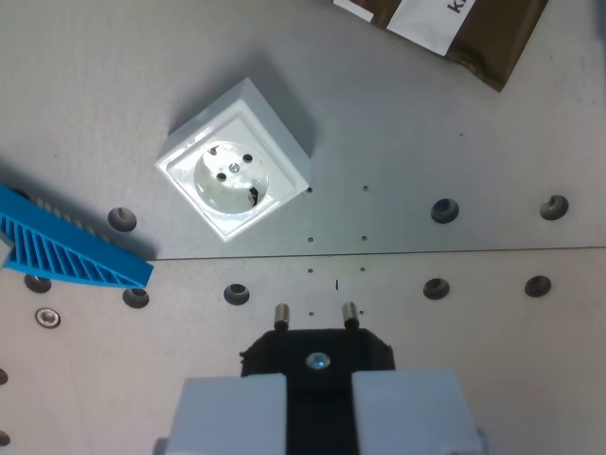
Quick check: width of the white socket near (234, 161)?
7.0 centimetres.

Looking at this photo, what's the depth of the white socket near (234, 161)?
32.3 centimetres.

